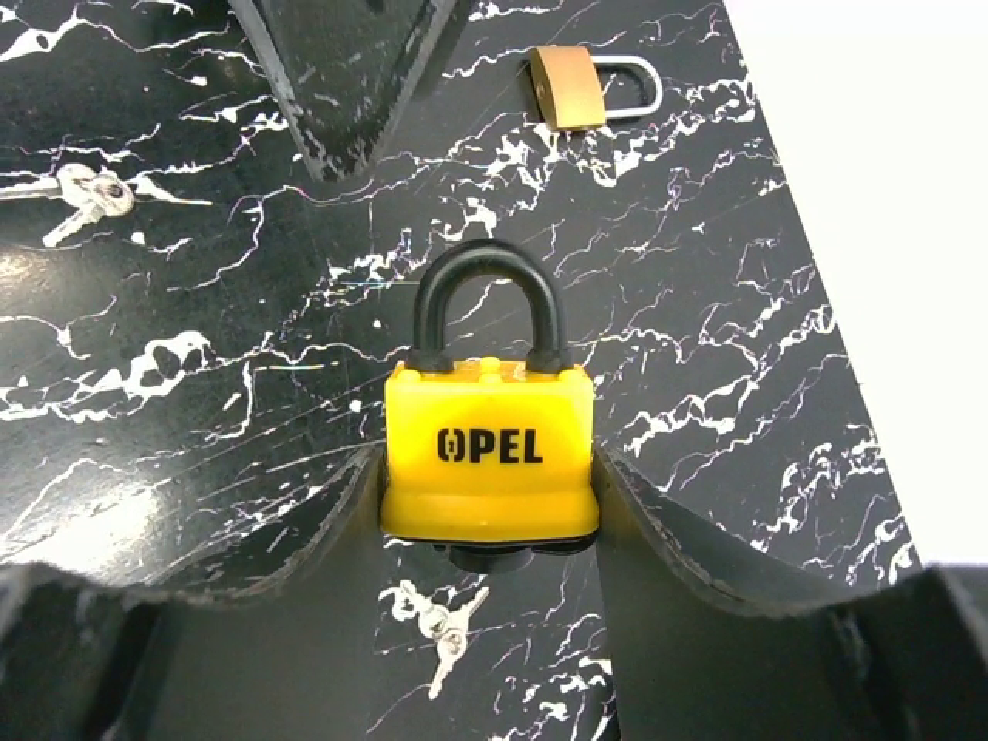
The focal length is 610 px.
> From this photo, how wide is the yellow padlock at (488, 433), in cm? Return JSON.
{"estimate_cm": 4.3}
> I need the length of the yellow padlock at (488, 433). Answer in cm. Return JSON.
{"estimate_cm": 6.4}
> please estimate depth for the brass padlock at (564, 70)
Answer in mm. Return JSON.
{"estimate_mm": 410}
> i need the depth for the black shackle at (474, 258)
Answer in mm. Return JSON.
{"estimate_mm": 126}
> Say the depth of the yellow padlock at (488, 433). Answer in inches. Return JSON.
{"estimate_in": 4.9}
